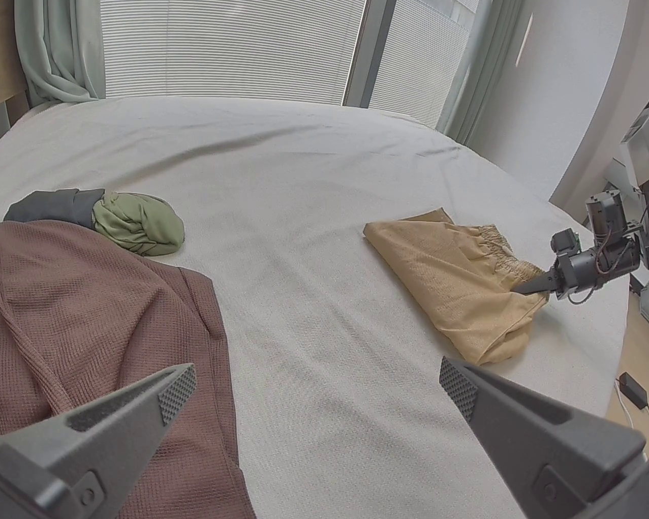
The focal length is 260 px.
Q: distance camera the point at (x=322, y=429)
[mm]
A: approximately 204 mm
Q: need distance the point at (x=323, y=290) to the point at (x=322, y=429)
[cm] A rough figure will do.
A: approximately 16 cm
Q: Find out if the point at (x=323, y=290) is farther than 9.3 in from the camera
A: yes
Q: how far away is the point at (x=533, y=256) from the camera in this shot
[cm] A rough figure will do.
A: approximately 49 cm
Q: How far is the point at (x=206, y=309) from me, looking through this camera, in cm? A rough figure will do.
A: approximately 25 cm
